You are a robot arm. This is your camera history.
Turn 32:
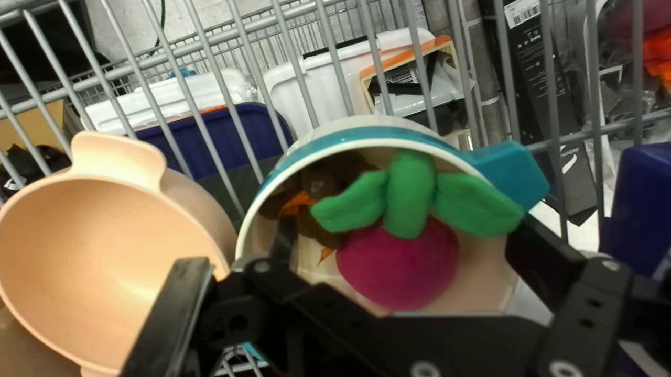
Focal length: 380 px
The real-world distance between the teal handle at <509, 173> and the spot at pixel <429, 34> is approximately 47.0 cm.
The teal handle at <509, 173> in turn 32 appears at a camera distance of 15.0 cm.
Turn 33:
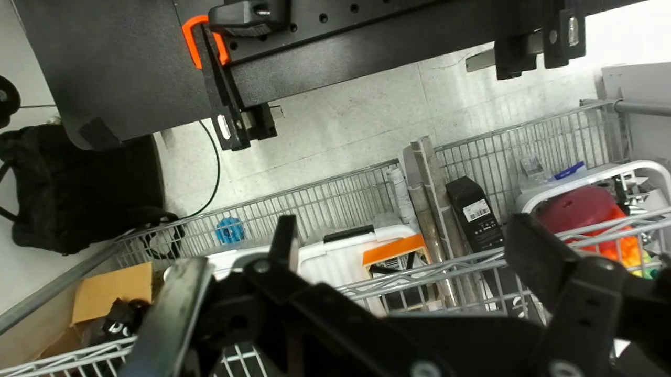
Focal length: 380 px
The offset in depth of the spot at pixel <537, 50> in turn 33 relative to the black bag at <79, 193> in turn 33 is -51.3 cm.
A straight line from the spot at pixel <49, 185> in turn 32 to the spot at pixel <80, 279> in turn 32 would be 7.7 cm long.
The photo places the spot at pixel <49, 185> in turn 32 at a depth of 17.4 cm.
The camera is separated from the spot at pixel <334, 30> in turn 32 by 77.5 cm.
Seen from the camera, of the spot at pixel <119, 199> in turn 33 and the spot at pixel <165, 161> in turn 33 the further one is the spot at pixel <165, 161> in turn 33.
